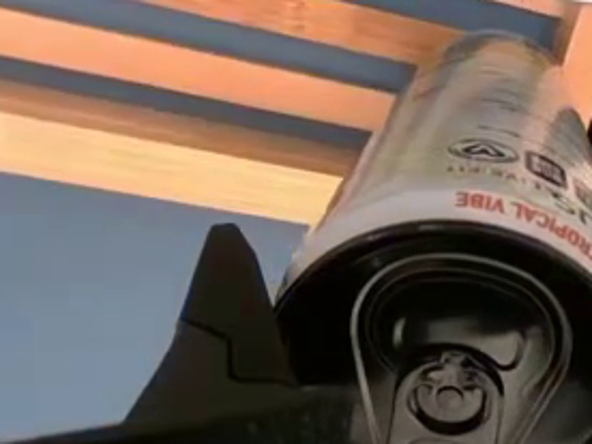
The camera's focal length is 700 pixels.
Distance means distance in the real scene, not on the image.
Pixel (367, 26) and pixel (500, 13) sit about 43 millimeters from each other.
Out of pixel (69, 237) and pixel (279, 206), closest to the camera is pixel (279, 206).
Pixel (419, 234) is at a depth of 86 millimeters.
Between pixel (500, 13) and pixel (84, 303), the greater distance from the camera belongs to pixel (84, 303).
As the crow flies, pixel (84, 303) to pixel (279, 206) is 99 millimeters.
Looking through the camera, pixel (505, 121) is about 118 millimeters away.
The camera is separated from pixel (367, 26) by 218 millimeters.
